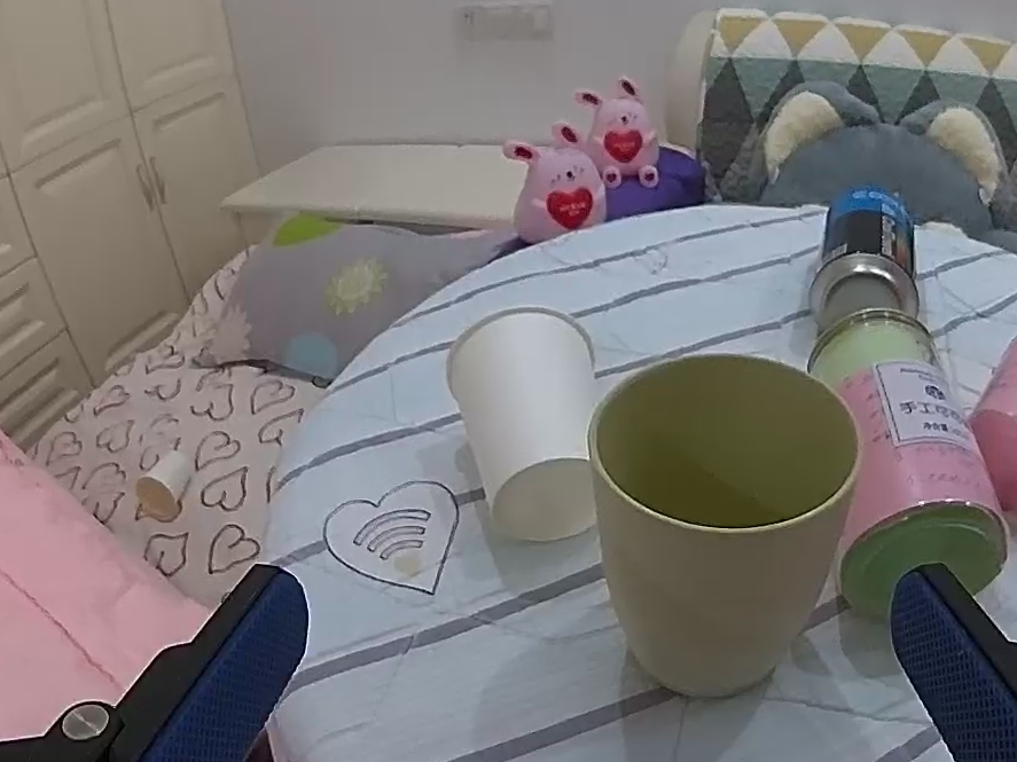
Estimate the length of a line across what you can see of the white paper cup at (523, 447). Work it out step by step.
Physical span ~ 10.4 cm
Edges: (517, 308), (527, 540)
Span in the image = sqrt((527 - 517)**2 + (540 - 308)**2) = 232 px
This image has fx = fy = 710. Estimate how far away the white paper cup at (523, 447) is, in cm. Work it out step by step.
Depth = focal length * physical span / span in the image = 710 * 10.4 / 232 = 31.8 cm
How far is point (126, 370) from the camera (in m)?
1.249
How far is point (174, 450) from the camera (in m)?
0.996
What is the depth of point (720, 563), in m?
0.175
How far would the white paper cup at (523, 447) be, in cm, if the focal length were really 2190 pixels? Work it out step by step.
Depth = focal length * physical span / span in the image = 2190 * 10.4 / 232 = 98.2 cm
